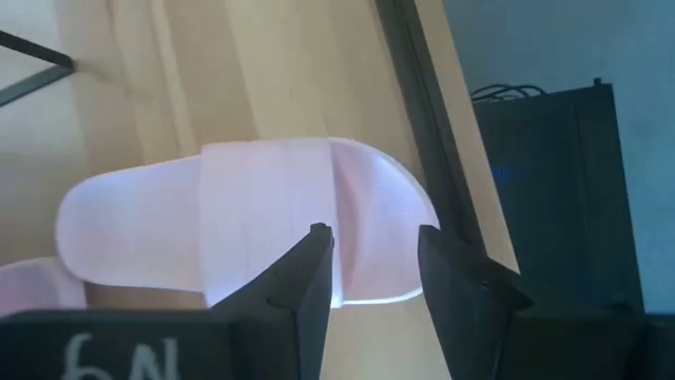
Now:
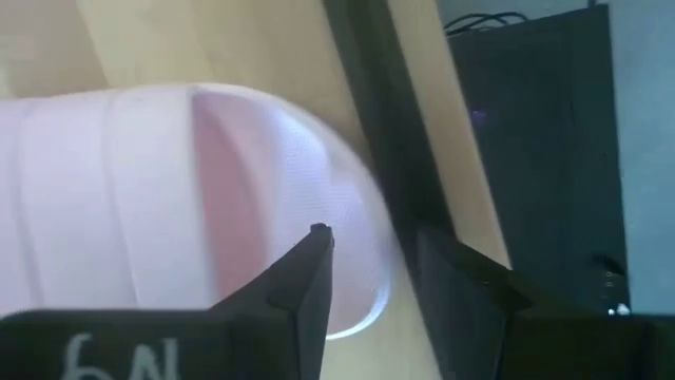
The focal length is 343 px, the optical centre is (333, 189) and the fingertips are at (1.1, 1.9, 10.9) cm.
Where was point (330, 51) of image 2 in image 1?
[404, 121]
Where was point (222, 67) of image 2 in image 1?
[333, 127]
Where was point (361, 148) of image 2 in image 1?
[424, 187]
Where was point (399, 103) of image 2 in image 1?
[448, 158]
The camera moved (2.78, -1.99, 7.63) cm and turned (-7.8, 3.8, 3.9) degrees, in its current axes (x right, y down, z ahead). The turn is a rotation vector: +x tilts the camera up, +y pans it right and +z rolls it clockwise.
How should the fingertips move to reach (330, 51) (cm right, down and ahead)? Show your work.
Match in image 1: (404, 121)
Lens distortion: small
With the camera's turn undone = (404, 121) rotated by (7.8, -3.8, -3.9) degrees = (376, 68)
Parallax in x = 376 - 330 = 46 px
Pixels from centre = 376 - 333 = 43 px
Depth = (focal length × move right - pixels from centre × move ahead) / parallax = (343 × 2.78 - 43 × 7.63) / 46 = (953.54 - 328.09) / 46 = 625.45 / 46 = 13.6 cm
Right of the camera = (x - centre x) × depth / focal length = (330 - 333) × 13.6 / 343 = -0.1 cm
Down from the camera = (y - centre y) × depth / focal length = (51 - 189) × 13.6 / 343 = -5.5 cm
Offset = (right, down, depth) - fingertips = (-0.1, -5.5, 13.6) - (1.1, 1.9, 10.9) = (-1.2, -7.4, 2.7) cm
Between the fingers? no
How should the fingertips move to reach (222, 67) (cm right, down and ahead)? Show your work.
Match in image 1: (333, 127)
Lens distortion: small
With the camera's turn undone = (333, 127) rotated by (7.8, -3.8, -3.9) degrees = (304, 78)
Parallax in x = 304 - 222 = 82 px
Pixels from centre = 304 - 333 = -29 px
Depth = (focal length × move right - pixels from centre × move ahead) / parallax = (343 × 2.78 - (-29) × 7.63) / 82 = (953.54 - (-221.27)) / 82 = 1174.81 / 82 = 14.3 cm
Right of the camera = (x - centre x) × depth / focal length = (222 - 333) × 14.3 / 343 = -4.6 cm
Down from the camera = (y - centre y) × depth / focal length = (67 - 189) × 14.3 / 343 = -5.1 cm
Offset = (right, down, depth) - fingertips = (-4.6, -5.1, 14.3) - (1.1, 1.9, 10.9) = (-5.7, -7.0, 3.4) cm
Between the fingers? no
